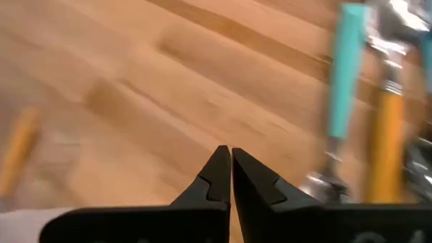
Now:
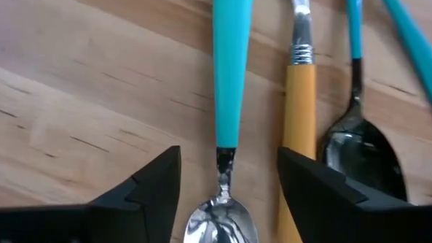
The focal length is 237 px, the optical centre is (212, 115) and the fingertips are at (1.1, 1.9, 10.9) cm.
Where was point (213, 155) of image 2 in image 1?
[323, 144]
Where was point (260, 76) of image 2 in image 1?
[360, 100]
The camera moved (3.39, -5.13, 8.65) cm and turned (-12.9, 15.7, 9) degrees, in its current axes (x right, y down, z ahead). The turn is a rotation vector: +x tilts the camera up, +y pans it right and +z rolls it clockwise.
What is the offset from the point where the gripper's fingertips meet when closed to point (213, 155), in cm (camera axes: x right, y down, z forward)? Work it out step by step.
Same point in image 1: (323, 144)
Lens distortion: small
With the camera's turn undone = (323, 144) rotated by (12.9, -15.7, -9) degrees = (250, 79)
Shift in y = 79 - 155 = -76 px
Pixels from centre = 79 - 115 = -36 px
Depth = (focal length × move down - pixels from centre × move ahead) / shift = (237 × (-5.13) - (-36) × 8.65) / (-76) = (-1215.81 - (-311.4)) / (-76) = -904.41 / (-76) = 11.9 cm
Right of the camera = (x - centre x) × depth / focal length = (213 - 212) × 11.9 / 237 = 0.1 cm
Down from the camera = (y - centre y) × depth / focal length = (155 - 115) × 11.9 / 237 = 2.0 cm
Offset = (right, down, depth) - fingertips = (0.1, 2.0, 11.9) - (1.1, 1.9, 10.9) = (-1.0, 0.1, 1.0) cm
Between the fingers? maybe
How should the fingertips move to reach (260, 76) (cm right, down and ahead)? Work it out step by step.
Same point in image 1: (360, 100)
Lens distortion: small
With the camera's turn undone = (360, 100) rotated by (12.9, -15.7, -9) degrees = (278, 33)
Shift in y = 33 - 76 = -43 px
Pixels from centre = 33 - 115 = -82 px
Depth = (focal length × move down - pixels from centre × move ahead) / shift = (237 × (-5.13) - (-82) × 8.65) / (-43) = (-1215.81 - (-709.3)) / (-43) = -506.51 / (-43) = 11.8 cm
Right of the camera = (x - centre x) × depth / focal length = (260 - 212) × 11.8 / 237 = 2.4 cm
Down from the camera = (y - centre y) × depth / focal length = (76 - 115) × 11.8 / 237 = -1.9 cm
Offset = (right, down, depth) - fingertips = (2.4, -1.9, 11.8) - (1.1, 1.9, 10.9) = (1.3, -3.8, 0.9) cm
Between the fingers? no
